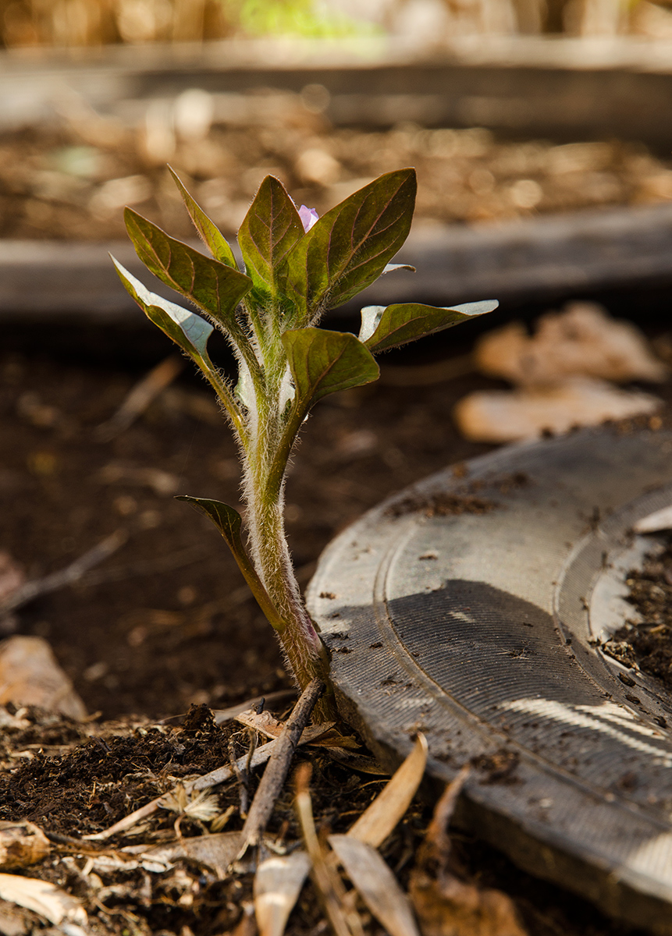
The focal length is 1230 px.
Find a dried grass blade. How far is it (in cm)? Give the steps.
Location: (189, 788)
Edges: (86, 838), (275, 741)
Size in the image = sqrt((275 - 86)^2 + (838 - 741)^2) = 212 px
Physical size: about 5.7 cm
Distance = focal length * physical size / size in the image = 1230 * 5.7 / 212 = 33.1 cm
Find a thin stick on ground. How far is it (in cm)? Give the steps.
Location: (279, 764)
Edges: (241, 852), (316, 678)
Size in the image = sqrt((316 - 241)^2 + (852 - 678)^2) = 189 px
Physical size: about 5.0 cm
Distance = focal length * physical size / size in the image = 1230 * 5.0 / 189 = 32.5 cm
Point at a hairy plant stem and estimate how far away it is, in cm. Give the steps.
Location: (272, 532)
Edges: (261, 338), (323, 720)
Size in the image = sqrt((323 - 261)^2 + (720 - 338)^2) = 387 px
Physical size: about 10.9 cm
Distance = focal length * physical size / size in the image = 1230 * 10.9 / 387 = 34.6 cm
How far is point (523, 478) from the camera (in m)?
0.446
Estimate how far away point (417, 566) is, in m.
0.380
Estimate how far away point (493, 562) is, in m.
0.386
